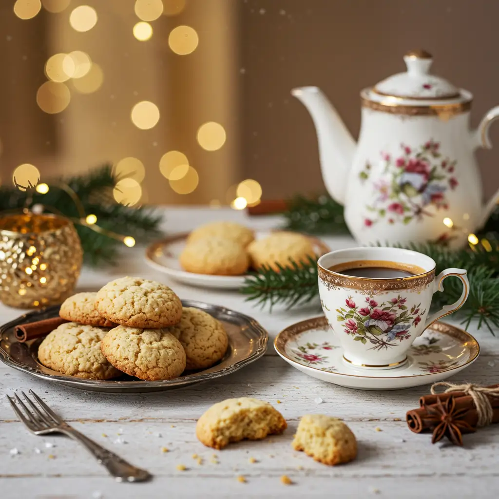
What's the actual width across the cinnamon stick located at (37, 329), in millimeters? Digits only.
12
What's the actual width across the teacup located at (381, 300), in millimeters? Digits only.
86
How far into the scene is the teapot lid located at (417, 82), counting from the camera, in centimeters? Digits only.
91.3
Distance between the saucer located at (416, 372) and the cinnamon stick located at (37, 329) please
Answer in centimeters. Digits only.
28.2
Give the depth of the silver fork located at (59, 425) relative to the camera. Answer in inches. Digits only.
26.3
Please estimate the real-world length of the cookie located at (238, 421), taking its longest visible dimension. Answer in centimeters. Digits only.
5.6
